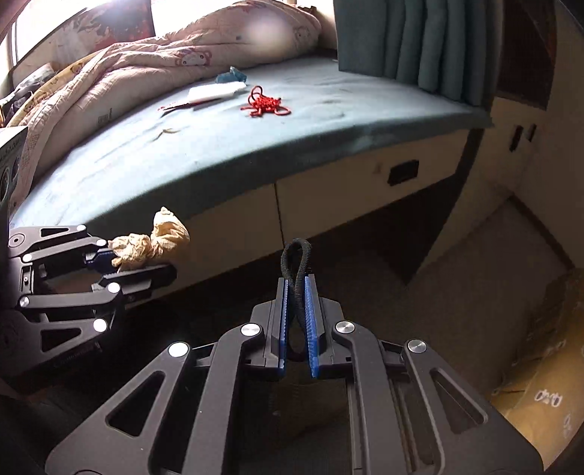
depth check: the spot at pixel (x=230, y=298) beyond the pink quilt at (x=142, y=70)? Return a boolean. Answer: true
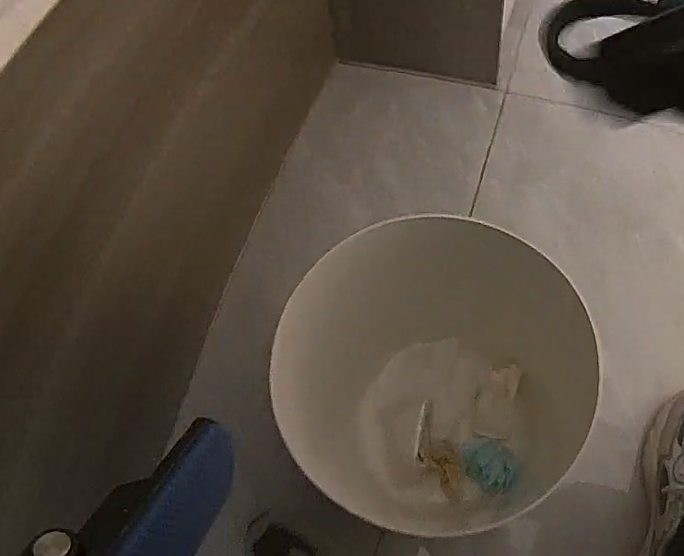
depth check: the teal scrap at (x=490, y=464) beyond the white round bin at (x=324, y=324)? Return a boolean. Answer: true
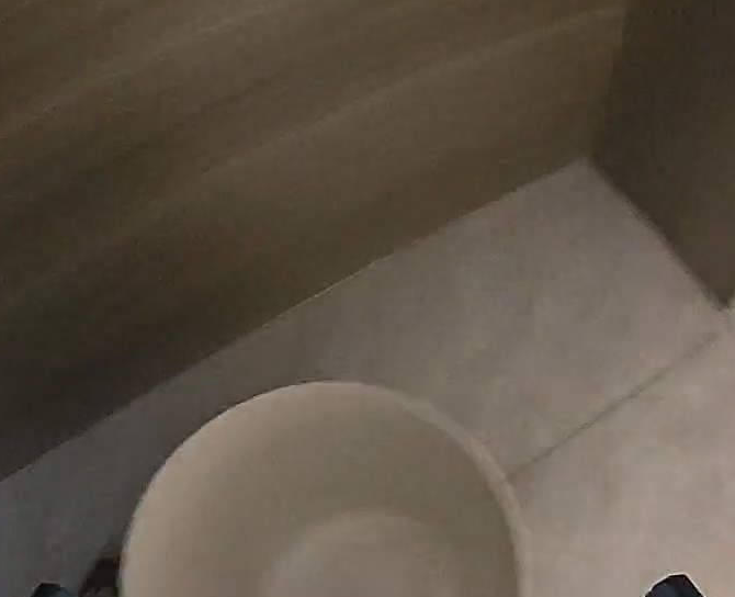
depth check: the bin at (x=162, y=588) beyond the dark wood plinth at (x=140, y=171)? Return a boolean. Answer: false
